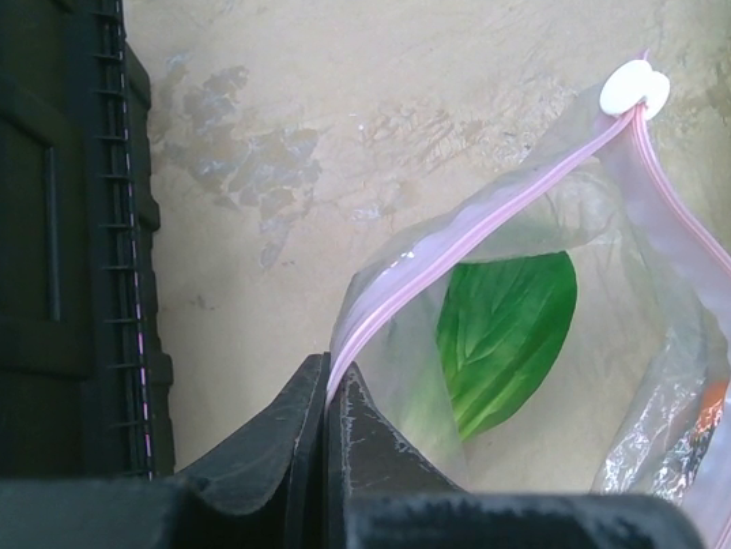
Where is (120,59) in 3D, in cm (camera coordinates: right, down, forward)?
(-15.4, -13.5, 36.4)

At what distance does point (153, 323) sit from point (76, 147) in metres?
0.141

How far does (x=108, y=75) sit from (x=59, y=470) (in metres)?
0.232

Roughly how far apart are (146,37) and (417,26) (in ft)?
0.748

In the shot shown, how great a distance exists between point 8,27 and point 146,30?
21.6cm

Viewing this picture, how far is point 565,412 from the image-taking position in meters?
0.403

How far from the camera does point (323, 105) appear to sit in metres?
0.466

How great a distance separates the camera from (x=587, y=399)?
1.322 ft

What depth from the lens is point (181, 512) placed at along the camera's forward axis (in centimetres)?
3.4

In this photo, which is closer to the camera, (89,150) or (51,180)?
(51,180)

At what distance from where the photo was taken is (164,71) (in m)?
0.484

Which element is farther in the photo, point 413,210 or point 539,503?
point 413,210

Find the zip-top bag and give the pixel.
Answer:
(663, 363)

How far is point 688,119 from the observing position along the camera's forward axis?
1.449 ft

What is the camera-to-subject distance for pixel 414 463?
0.082 m

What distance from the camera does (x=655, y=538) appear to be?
0.102ft

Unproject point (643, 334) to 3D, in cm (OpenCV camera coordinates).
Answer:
(19.4, 4.2, 41.0)

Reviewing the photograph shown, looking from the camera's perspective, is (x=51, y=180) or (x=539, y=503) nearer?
(x=539, y=503)

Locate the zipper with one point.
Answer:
(470, 243)
